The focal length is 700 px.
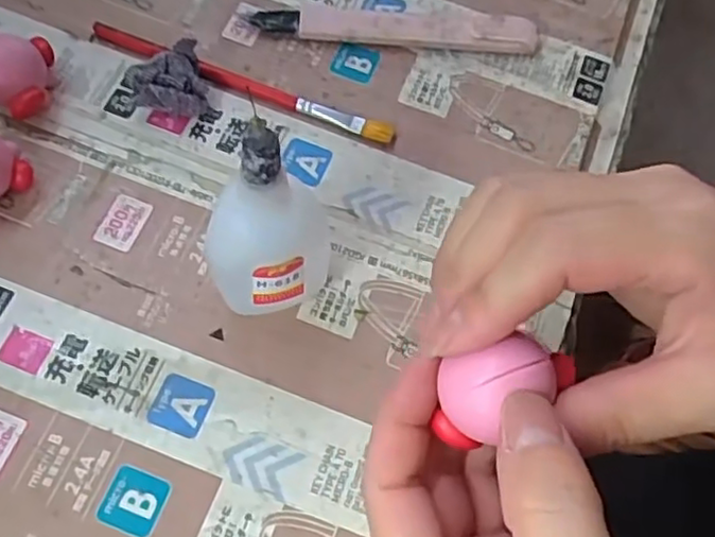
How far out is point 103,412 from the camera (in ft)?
0.84

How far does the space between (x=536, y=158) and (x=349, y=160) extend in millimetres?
84

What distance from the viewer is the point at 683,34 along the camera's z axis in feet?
4.58

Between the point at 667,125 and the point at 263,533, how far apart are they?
117.5 centimetres

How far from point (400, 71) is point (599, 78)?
0.10 meters

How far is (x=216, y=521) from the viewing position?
244 mm

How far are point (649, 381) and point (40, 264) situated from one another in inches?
8.90

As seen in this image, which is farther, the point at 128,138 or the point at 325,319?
the point at 128,138

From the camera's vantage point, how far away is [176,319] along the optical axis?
0.27 meters

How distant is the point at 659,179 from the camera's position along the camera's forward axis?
0.566 ft

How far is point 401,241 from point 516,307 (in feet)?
0.44

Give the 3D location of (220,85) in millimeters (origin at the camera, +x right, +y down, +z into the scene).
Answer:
(-63, -83, 321)

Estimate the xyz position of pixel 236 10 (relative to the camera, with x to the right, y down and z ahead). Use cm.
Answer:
(-5.9, -12.5, 34.0)

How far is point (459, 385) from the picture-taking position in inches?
6.64

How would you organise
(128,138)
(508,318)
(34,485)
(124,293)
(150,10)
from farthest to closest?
(150,10)
(128,138)
(124,293)
(34,485)
(508,318)

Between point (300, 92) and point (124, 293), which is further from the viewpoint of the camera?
point (300, 92)

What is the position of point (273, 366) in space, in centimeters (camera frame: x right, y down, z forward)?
(-3.2, 3.7, 26.8)

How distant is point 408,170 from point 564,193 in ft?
0.47

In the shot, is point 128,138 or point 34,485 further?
point 128,138

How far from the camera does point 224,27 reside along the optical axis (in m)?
0.34

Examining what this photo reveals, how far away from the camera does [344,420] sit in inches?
10.28

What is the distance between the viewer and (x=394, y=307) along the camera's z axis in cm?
28.1

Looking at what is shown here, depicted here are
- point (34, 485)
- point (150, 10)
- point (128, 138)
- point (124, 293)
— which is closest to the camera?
point (34, 485)
